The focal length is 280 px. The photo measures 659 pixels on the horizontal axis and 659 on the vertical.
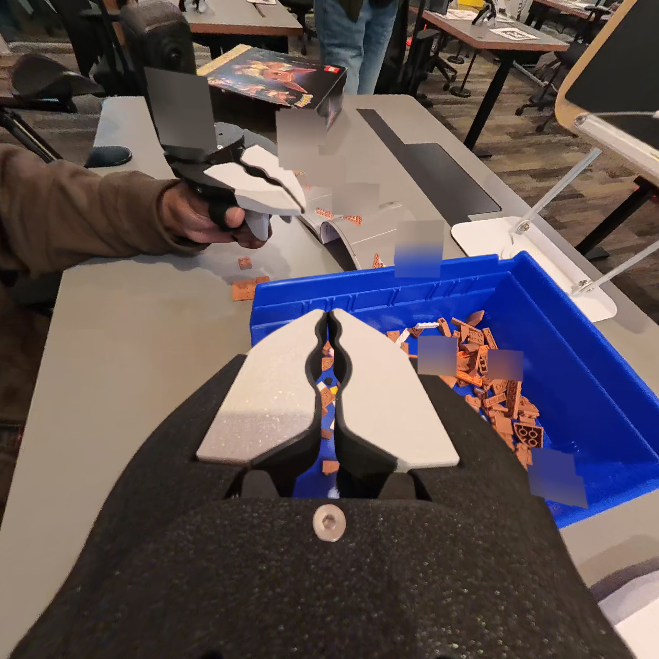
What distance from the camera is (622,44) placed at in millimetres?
322

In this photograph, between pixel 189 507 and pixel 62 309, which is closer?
pixel 189 507

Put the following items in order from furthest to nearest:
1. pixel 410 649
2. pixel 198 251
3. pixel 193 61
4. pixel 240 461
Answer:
1. pixel 198 251
2. pixel 193 61
3. pixel 240 461
4. pixel 410 649

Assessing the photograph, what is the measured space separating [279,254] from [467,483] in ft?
1.26

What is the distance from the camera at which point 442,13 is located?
4.801 ft

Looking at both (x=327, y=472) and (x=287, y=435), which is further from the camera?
(x=327, y=472)

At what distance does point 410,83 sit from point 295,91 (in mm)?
1900

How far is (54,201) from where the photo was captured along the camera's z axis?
0.31 m

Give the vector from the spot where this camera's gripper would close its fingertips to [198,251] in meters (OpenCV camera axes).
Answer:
(-0.167, -0.092, 0.209)

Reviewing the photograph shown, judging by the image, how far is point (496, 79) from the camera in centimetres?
191.8

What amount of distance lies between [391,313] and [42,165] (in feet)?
1.42

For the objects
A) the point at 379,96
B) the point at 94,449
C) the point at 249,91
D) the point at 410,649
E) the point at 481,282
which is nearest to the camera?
the point at 410,649

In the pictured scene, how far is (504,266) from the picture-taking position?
298 millimetres

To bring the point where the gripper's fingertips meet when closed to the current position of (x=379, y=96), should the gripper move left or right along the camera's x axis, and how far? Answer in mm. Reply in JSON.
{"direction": "right", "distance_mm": 136}

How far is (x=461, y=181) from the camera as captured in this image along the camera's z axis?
21.76 inches

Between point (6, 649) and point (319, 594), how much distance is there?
304mm

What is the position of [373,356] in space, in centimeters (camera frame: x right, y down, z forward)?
(1.5, 0.9, 9.7)

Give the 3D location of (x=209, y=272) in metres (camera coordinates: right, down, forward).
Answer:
(-0.160, -0.076, 0.370)

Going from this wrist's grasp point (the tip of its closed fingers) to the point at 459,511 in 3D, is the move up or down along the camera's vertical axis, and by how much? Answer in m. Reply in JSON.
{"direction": "down", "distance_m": 0.045}

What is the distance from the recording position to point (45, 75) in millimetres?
422

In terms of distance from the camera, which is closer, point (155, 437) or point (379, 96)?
point (155, 437)

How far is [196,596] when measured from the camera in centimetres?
4.1

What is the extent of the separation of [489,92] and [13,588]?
9.640 feet

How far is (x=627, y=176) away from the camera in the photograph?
2.49 metres

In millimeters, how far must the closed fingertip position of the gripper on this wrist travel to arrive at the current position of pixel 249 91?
574

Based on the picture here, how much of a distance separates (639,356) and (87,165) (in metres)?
0.88

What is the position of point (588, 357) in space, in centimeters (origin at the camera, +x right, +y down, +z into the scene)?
(23.1, 2.5, 24.7)
